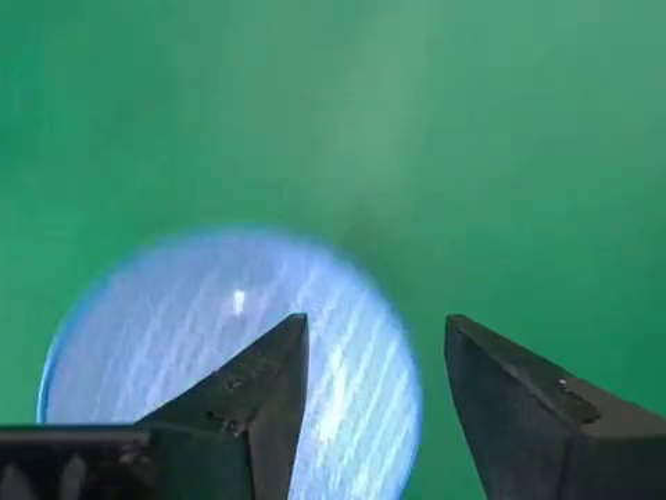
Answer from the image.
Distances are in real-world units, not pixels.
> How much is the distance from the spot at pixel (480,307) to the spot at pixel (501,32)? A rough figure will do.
13 cm
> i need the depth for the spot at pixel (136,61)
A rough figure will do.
19 cm
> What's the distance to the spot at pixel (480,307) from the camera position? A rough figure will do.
21 cm
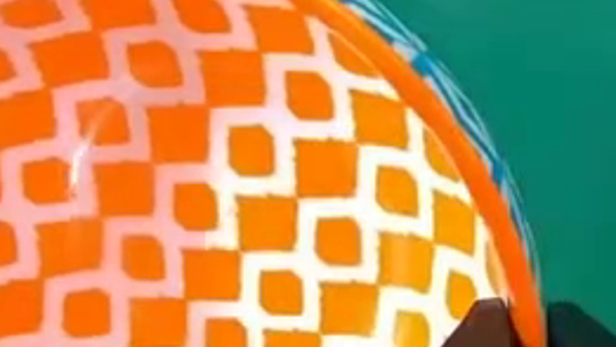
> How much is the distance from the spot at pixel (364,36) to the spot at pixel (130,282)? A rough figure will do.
9 cm
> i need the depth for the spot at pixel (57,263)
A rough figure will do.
16 cm
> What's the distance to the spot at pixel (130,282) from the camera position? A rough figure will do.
16 cm
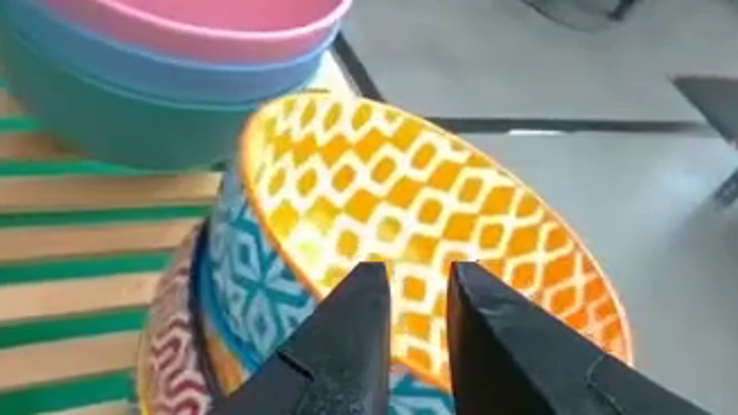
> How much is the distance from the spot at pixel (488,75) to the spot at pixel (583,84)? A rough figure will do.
48 cm
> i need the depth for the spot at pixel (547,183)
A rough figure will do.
233 cm
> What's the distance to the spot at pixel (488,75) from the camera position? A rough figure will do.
265 cm
